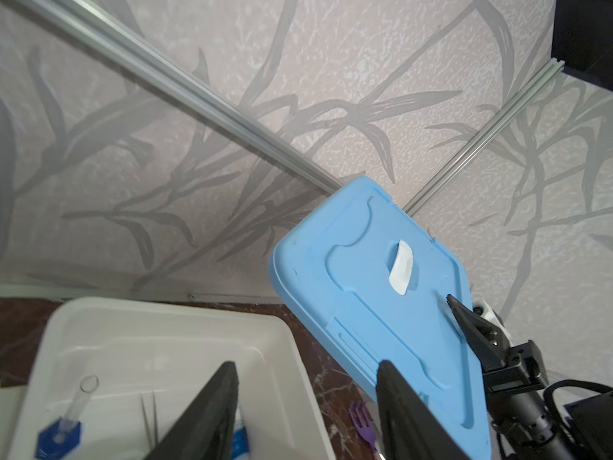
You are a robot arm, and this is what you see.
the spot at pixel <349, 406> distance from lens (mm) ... 705
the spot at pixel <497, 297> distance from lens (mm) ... 659
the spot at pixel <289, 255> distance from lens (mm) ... 217
